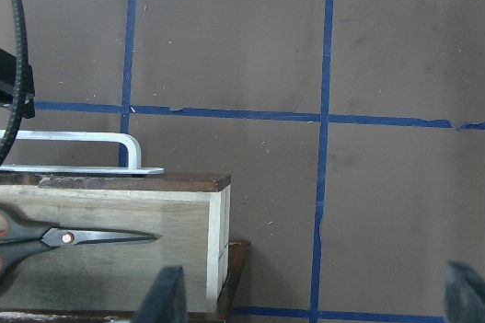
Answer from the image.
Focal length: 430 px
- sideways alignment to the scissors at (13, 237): left by 0.24 m
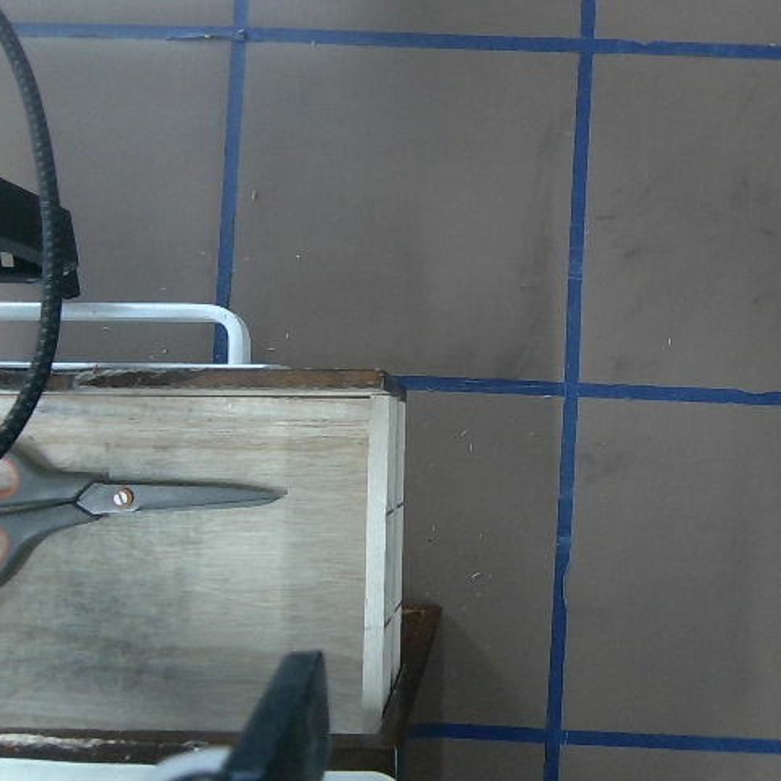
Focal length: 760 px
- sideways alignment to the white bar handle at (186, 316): left by 0.17 m
